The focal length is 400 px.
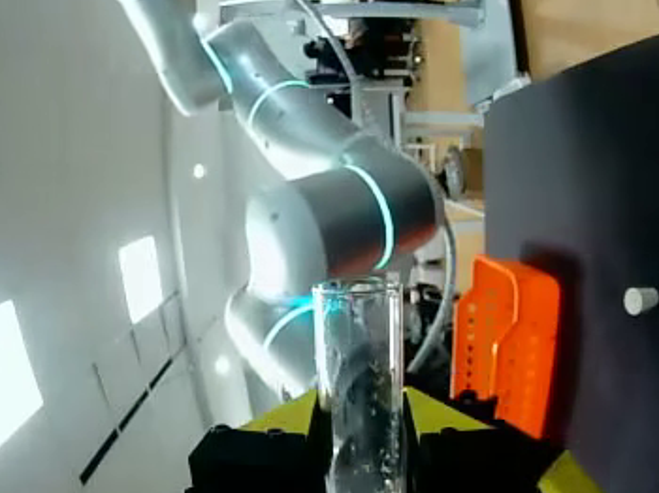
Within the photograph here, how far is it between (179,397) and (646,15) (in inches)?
169.06

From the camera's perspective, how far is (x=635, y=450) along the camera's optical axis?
24.6cm

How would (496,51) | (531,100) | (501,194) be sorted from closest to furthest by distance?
(531,100)
(501,194)
(496,51)

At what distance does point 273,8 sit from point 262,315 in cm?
574.6

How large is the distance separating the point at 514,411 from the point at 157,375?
3.34 metres

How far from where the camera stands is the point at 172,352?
11.558 feet

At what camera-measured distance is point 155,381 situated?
3.08 m

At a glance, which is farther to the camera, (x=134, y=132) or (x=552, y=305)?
(x=134, y=132)

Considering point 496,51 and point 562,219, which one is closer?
point 562,219

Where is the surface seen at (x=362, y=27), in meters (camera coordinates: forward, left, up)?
(4.075, -0.339, 2.506)

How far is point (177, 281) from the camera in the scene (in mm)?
3778

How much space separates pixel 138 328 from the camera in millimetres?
2934

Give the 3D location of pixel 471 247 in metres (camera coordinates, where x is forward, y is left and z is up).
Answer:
(2.897, -1.072, -0.009)

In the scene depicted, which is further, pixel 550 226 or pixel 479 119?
pixel 479 119

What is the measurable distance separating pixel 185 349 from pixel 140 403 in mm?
1116

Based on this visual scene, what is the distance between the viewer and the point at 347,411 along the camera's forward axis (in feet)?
0.33

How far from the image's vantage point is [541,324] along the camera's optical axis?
0.40 m

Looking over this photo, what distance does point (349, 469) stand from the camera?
99 mm

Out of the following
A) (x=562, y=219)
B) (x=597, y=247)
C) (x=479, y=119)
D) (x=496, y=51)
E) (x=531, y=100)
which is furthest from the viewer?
(x=496, y=51)

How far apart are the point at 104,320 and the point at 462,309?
2.63m

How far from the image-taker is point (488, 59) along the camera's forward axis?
199.3 cm

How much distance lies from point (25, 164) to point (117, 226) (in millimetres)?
1090

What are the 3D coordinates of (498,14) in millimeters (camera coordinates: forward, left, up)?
(1766, -891, 1270)
